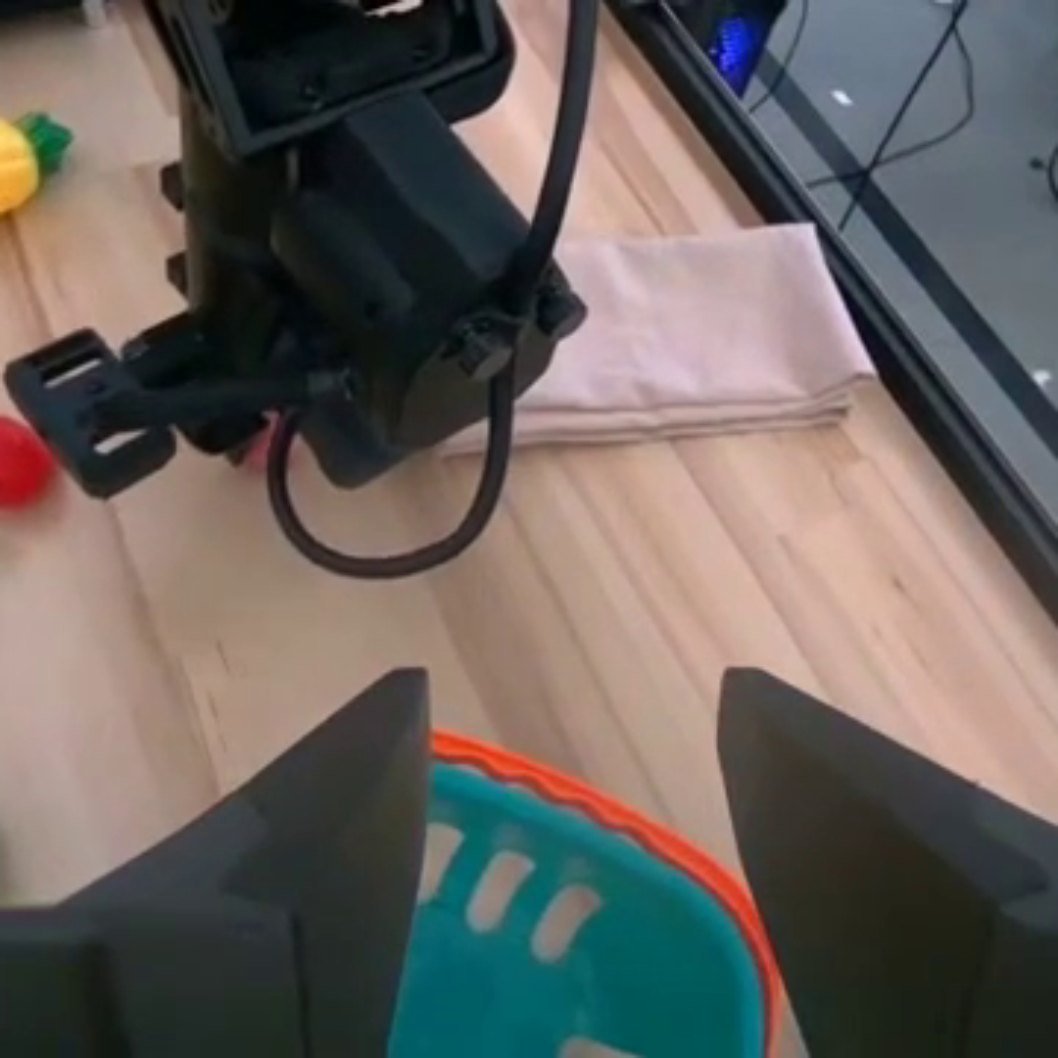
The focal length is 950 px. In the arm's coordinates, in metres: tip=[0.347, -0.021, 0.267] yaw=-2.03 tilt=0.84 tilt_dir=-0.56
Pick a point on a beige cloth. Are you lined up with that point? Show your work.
Beige cloth: at (718, 351)
Where the gripper would land if lowered straight down: (442, 924)
Gap right in the picture ~ 0.133 m
Gap up in the picture ~ 0.275 m
Picture right, in the arm's axes = (cos(yaw), sin(yaw)) = (cos(-2.03), sin(-2.03)) = (-0.443, -0.896)
Picture up, in the arm's axes = (-sin(yaw), cos(yaw)) = (0.896, -0.443)
Move = gap right * picture right + gap up * picture up = 0.133 * (-0.443, -0.896) + 0.275 * (0.896, -0.443) = (0.187, -0.241) m
Goal = tip + move = (0.347, -0.021) + (0.187, -0.241) = (0.534, -0.262) m
Length of the move = sqrt(0.187**2 + (-0.241)**2) = 0.305 m
Lined up (within 0.02 m)? 0.305 >= 0.02, so no
